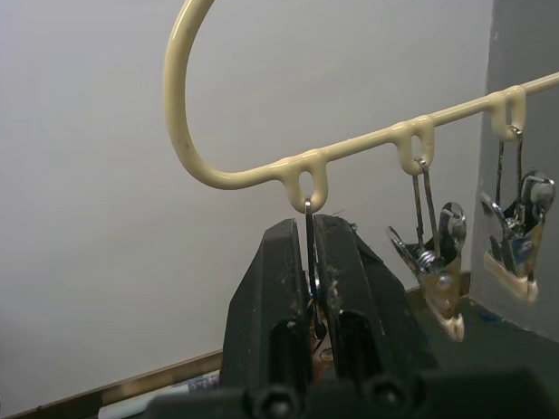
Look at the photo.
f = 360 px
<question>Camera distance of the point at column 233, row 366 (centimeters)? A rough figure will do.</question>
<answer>6 cm, roughly.</answer>
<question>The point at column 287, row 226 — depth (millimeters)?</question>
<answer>Somewhere near 98 mm.</answer>
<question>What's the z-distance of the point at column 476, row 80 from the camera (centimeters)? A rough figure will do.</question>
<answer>The point at column 476, row 80 sits about 76 cm away.</answer>
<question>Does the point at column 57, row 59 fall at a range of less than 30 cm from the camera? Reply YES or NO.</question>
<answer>NO.</answer>
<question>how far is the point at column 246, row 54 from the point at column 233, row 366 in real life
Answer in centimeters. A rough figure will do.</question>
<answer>About 65 cm apart.</answer>
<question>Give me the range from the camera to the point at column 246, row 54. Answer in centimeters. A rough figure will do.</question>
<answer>It's roughly 64 cm from the lens.</answer>
